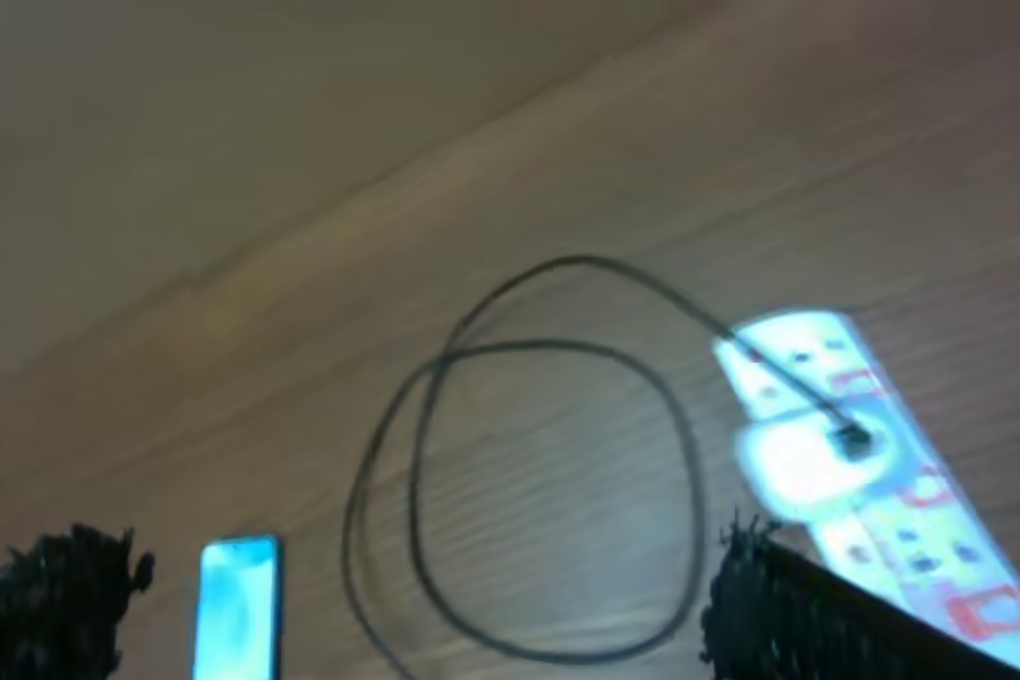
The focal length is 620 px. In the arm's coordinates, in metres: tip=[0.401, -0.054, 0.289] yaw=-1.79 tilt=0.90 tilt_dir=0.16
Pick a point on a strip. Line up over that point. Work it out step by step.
Strip: at (849, 454)
Going straight down, the gripper lands at: (650, 582)
Offset right in the picture ≈ 0.099 m
Offset up in the picture ≈ 0.054 m
Picture right, in the arm's axes = (cos(yaw), sin(yaw)) = (cos(-1.79), sin(-1.79)) = (-0.217, -0.976)
Picture up, in the arm's axes = (-sin(yaw), cos(yaw)) = (0.976, -0.217)
Move = offset right × picture right + offset up × picture up = 0.099 × (-0.217, -0.976) + 0.054 × (0.976, -0.217) = (0.031, -0.108) m
Goal = tip + move = (0.401, -0.054) + (0.031, -0.108) = (0.432, -0.162) m
Distance to move = √(0.031² + (-0.108)²) = 0.112 m
Lined up already (within 0.02 m)? 0.112 ≥ 0.02, so no
